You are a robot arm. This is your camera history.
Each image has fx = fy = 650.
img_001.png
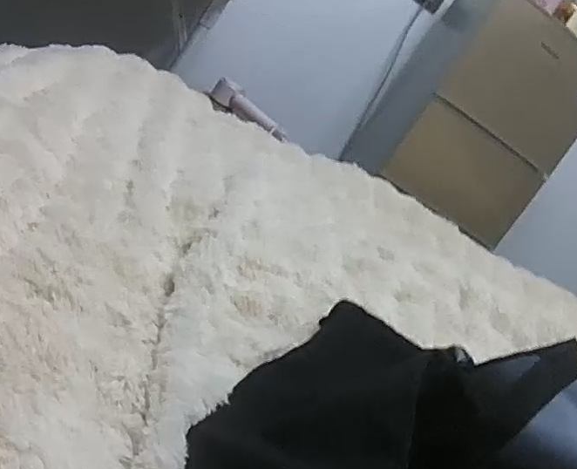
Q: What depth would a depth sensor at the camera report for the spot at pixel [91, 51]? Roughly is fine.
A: 36 inches
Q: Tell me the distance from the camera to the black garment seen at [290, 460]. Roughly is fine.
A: 13 inches
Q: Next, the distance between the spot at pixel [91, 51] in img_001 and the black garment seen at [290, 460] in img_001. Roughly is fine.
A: 30 inches
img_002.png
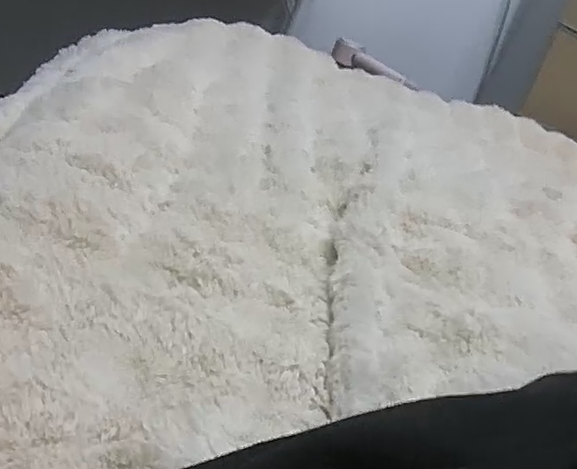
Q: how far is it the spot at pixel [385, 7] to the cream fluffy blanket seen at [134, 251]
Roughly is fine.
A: 59 inches
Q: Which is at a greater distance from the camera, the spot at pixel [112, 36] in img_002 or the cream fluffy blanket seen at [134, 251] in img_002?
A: The spot at pixel [112, 36] in img_002
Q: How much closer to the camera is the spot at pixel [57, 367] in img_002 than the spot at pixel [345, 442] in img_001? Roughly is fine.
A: 4 inches
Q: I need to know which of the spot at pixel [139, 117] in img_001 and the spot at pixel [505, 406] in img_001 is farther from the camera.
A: The spot at pixel [139, 117] in img_001
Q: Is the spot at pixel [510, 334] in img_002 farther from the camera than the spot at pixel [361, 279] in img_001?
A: No
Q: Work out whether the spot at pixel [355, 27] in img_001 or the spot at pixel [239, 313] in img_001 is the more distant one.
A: The spot at pixel [355, 27] in img_001
